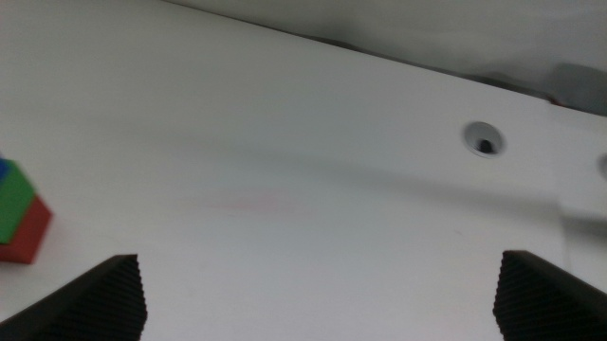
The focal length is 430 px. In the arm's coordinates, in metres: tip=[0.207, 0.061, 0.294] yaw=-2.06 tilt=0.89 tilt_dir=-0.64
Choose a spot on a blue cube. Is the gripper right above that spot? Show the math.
Blue cube: at (5, 168)
Going straight down, the gripper lands: below the image
Offset right in the image ≈ -0.197 m
Offset up in the image ≈ 0.125 m
Image right, in the arm's axes = (cos(yaw), sin(yaw)) = (cos(-2.06), sin(-2.06)) = (-0.470, -0.883)
Image up, in the arm's axes = (-sin(yaw), cos(yaw)) = (0.883, -0.470)
Move = offset right × image right + offset up × image up = -0.197 × (-0.470, -0.883) + 0.125 × (0.883, -0.470) = (0.203, 0.115) m
Goal = tip + move = (0.207, 0.061) + (0.203, 0.115) = (0.410, 0.176) m
Length of the move = √(0.203² + 0.115²) = 0.233 m
Lined up (within 0.02 m)? 0.233 ≥ 0.02, so no
